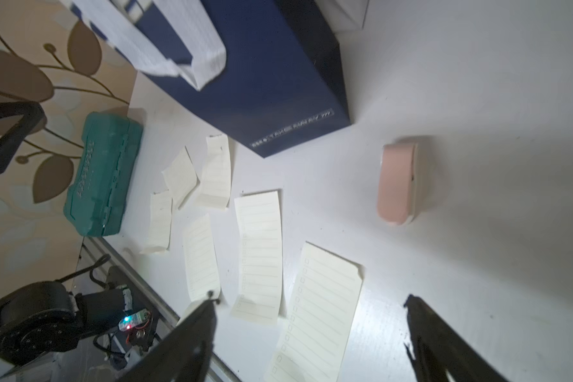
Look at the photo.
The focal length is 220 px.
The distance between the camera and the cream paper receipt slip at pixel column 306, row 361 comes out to 8.7 in.
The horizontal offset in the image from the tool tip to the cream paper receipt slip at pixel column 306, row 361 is 0.1 in left.
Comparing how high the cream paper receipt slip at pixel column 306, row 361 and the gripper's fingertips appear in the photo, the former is lower.
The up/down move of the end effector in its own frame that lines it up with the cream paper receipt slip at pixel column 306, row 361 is 6.2 in down.
